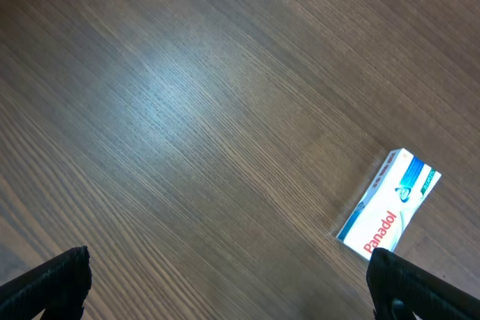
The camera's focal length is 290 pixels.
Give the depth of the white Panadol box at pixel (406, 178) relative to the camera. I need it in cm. It's about 30.0cm away.
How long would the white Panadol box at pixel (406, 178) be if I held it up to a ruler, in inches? It comes to about 4.7in.
